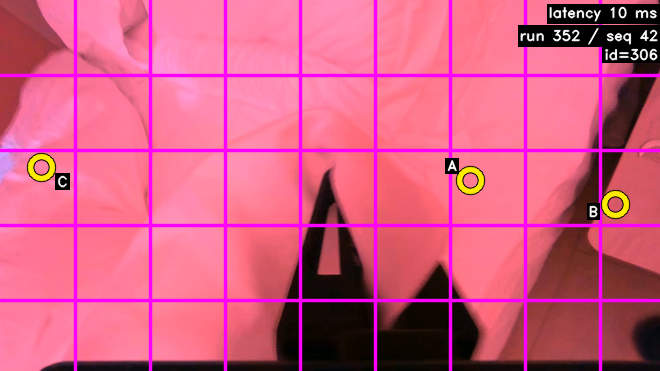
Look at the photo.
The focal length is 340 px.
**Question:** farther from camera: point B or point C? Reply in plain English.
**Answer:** Between point B and point C, the object deeper in the scene is point C.

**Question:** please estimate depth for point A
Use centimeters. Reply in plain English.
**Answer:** Looking through the camera, point A is about 40.6 centimeters away.

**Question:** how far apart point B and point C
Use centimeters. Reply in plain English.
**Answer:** Straight-line distance, point B to point C: 96.3 centimeters.

